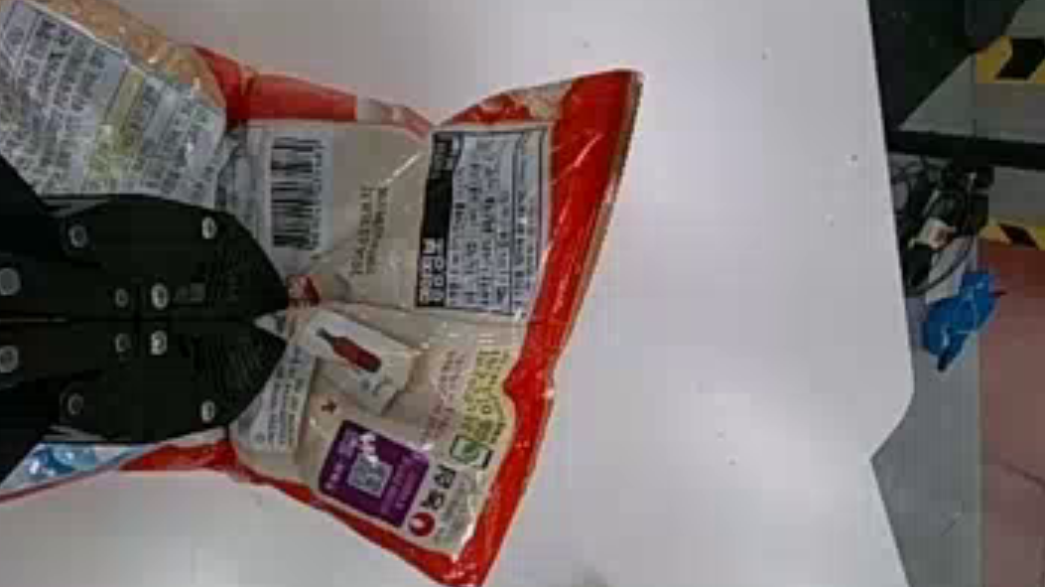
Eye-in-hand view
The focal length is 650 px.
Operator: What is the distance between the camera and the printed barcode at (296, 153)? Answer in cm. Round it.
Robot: The printed barcode at (296, 153) sits about 22 centimetres away.
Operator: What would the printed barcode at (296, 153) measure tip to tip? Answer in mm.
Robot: Roughly 37 millimetres.
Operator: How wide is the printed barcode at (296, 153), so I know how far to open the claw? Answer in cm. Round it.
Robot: Best guess: 2 centimetres.
